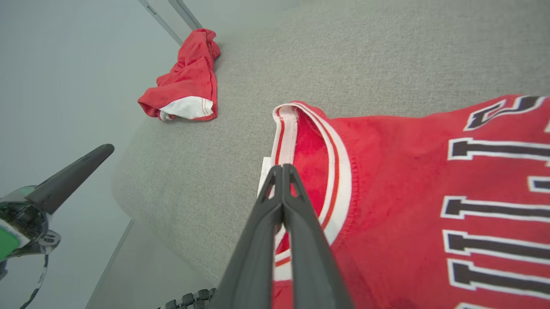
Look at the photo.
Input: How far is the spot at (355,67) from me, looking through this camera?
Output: 24.5cm.
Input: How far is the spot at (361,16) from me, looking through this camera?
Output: 29.2cm.
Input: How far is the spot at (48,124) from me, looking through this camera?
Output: 60.2cm.
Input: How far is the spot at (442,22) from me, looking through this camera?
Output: 22.0cm.
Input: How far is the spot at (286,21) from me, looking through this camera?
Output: 39.5cm.
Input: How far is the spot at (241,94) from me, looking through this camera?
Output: 33.2cm.
